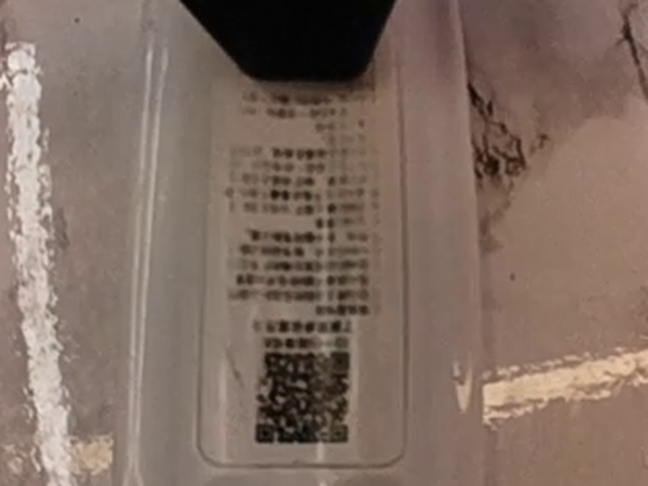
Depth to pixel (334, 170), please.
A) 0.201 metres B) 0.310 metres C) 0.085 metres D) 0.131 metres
C
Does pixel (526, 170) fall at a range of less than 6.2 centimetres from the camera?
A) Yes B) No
B
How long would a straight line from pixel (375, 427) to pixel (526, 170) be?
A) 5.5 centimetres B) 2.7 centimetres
A
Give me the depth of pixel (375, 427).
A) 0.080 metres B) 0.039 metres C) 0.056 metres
A
